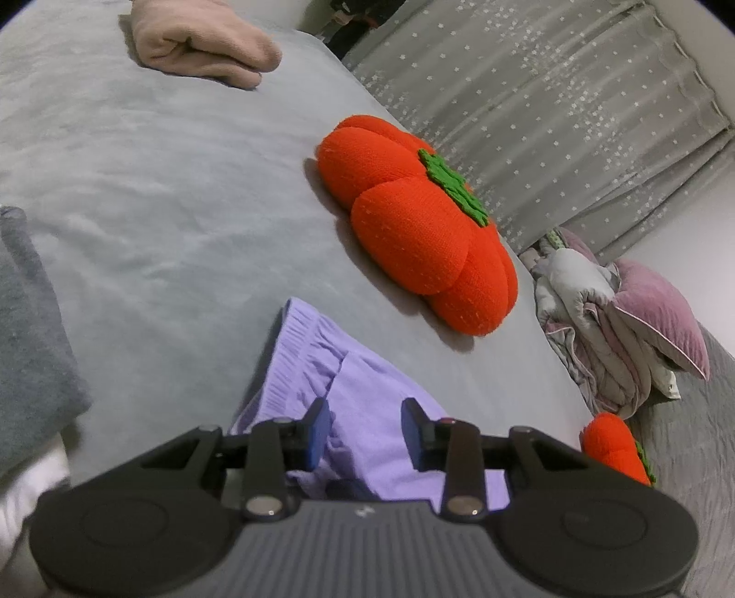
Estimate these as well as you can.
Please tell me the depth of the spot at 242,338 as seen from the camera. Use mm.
Somewhere near 206mm.

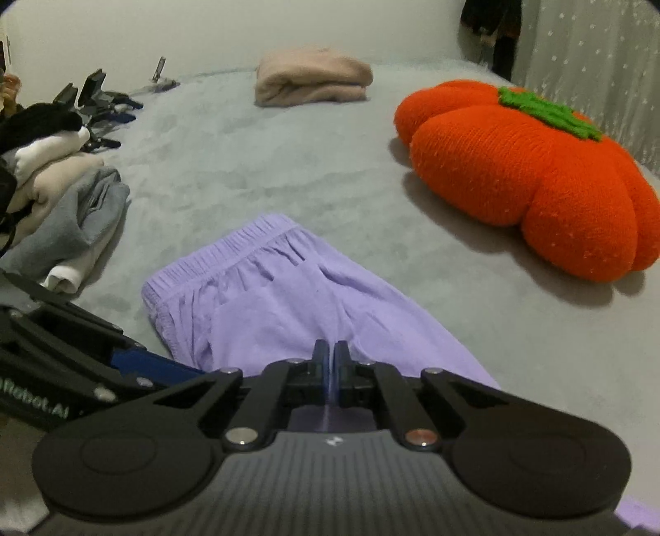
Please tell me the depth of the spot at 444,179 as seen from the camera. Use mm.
Somewhere near 250mm.

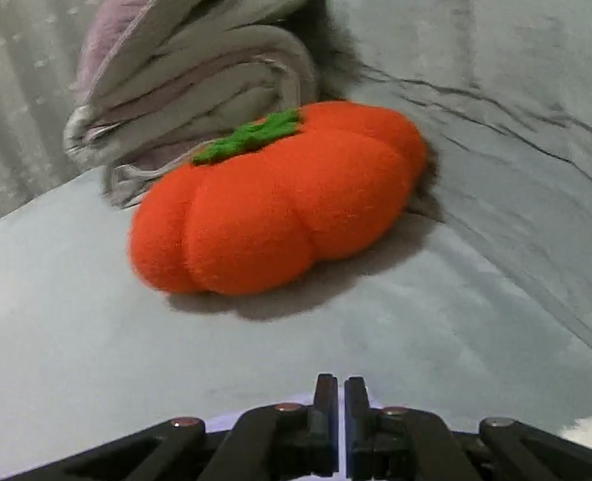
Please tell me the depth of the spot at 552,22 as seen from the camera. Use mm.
Somewhere near 305mm.

